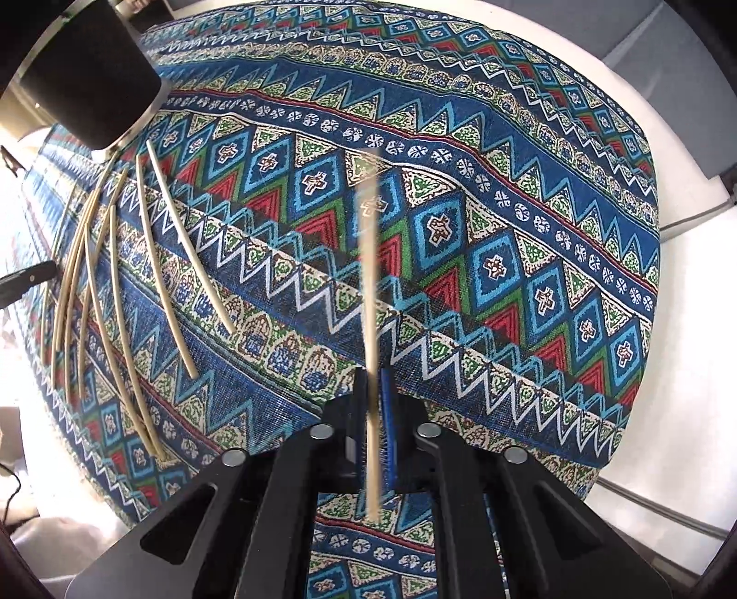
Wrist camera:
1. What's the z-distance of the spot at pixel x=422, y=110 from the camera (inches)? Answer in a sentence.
The spot at pixel x=422, y=110 appears at a camera distance of 6.0 in.
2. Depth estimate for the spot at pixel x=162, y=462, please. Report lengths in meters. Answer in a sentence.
The distance from the camera to the spot at pixel x=162, y=462 is 0.125 m.
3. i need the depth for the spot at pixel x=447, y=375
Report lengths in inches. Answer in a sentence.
From where the picture was taken, the spot at pixel x=447, y=375 is about 5.1 in away.
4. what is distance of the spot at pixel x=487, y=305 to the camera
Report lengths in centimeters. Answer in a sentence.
Seen from the camera, the spot at pixel x=487, y=305 lies at a depth of 13.4 cm.
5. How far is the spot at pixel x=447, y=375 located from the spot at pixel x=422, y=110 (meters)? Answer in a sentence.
A straight line from the spot at pixel x=447, y=375 to the spot at pixel x=422, y=110 would be 0.165 m long.
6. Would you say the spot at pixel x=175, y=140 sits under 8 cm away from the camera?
No.
